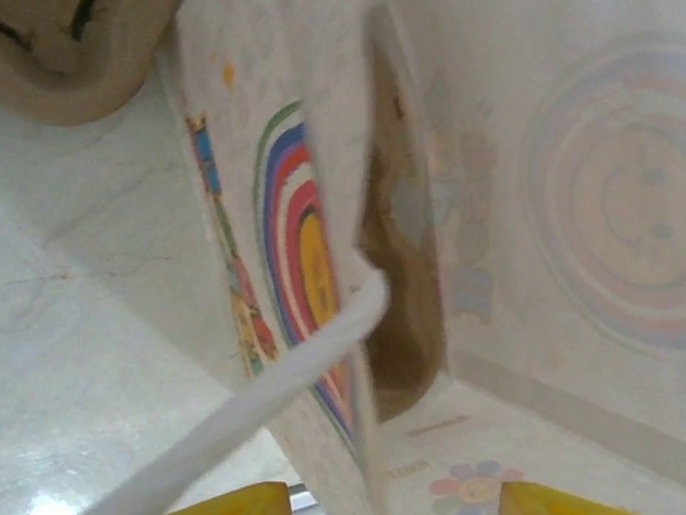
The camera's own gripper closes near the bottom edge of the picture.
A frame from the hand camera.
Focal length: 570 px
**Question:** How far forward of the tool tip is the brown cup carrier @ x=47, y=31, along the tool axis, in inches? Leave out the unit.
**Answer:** 7.9

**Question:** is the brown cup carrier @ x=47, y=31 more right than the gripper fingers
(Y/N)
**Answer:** N

